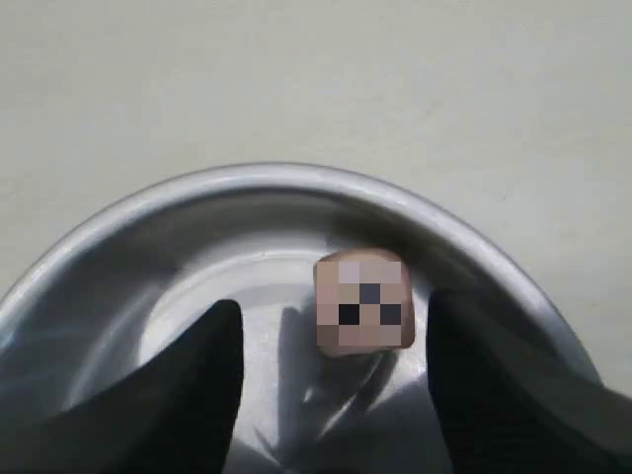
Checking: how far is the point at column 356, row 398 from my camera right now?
From the lens, the point at column 356, row 398 is about 159 millimetres away.
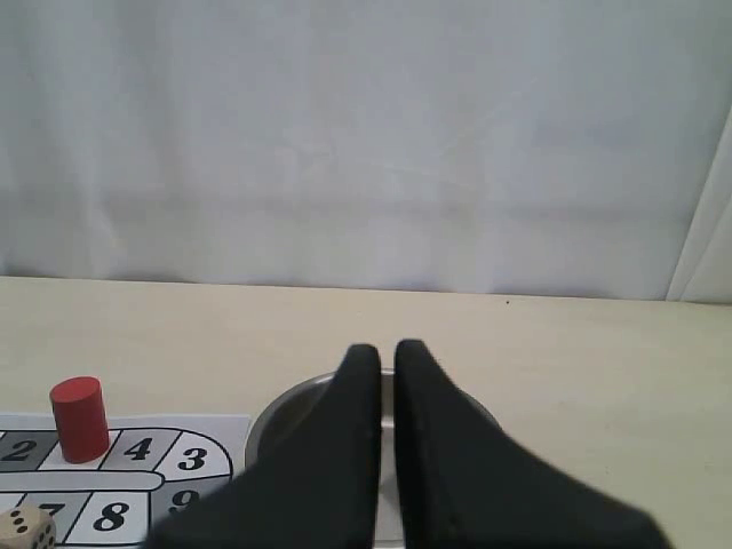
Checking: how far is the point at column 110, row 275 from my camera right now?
From the lens, the point at column 110, row 275 is about 754 millimetres away.
